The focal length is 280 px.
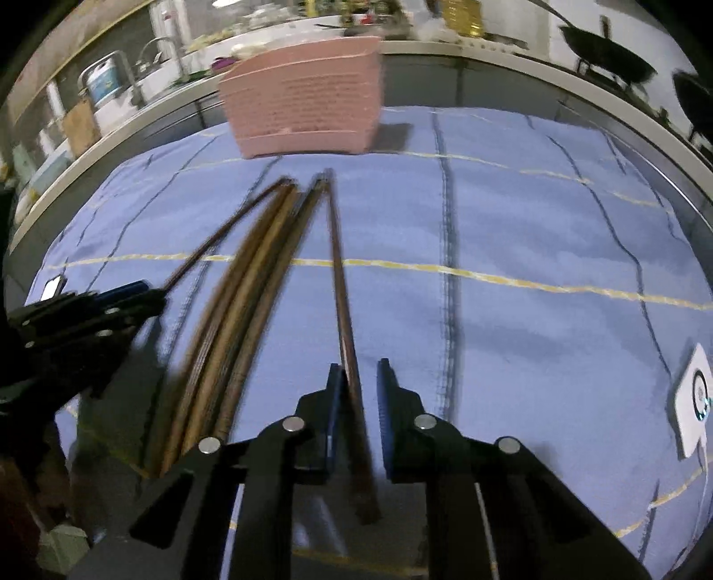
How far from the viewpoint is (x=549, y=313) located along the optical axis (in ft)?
0.429

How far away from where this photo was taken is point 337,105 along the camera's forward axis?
20.2 cm

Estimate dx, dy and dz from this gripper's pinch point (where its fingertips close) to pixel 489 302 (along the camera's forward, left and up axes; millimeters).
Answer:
(9, -70, 38)

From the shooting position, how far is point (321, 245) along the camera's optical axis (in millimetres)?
174

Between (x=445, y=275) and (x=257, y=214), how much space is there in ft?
0.491

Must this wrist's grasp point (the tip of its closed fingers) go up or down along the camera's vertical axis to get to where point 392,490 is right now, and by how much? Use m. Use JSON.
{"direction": "down", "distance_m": 0.042}

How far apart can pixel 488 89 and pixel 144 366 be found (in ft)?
2.920

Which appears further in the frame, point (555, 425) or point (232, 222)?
point (232, 222)

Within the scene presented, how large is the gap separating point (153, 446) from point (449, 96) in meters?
0.996

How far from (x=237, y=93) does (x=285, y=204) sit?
152 millimetres

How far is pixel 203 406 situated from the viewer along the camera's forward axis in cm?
12.1

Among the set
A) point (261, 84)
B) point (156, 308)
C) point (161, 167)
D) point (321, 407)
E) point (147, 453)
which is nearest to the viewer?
point (321, 407)

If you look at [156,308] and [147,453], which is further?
[156,308]

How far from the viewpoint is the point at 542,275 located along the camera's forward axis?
0.145 metres

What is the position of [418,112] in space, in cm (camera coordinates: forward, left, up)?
(31.9, -8.6, 27.8)

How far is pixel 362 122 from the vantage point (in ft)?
0.704

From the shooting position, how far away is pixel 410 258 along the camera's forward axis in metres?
0.159

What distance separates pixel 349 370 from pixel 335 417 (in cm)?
4.1

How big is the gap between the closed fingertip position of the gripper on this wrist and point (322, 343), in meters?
0.027

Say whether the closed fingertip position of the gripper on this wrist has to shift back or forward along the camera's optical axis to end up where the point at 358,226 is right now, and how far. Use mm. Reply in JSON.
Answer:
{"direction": "forward", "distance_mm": 49}

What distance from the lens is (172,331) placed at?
15.1 centimetres

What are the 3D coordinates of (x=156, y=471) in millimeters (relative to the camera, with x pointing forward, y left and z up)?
(102, 116, -95)

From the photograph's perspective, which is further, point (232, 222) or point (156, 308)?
point (232, 222)

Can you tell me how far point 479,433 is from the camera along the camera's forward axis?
10.4 cm

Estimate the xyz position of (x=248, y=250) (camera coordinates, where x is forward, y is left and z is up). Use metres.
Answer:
(0.176, 0.076, 0.038)

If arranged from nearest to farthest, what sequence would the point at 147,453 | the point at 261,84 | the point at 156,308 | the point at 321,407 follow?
1. the point at 321,407
2. the point at 147,453
3. the point at 156,308
4. the point at 261,84
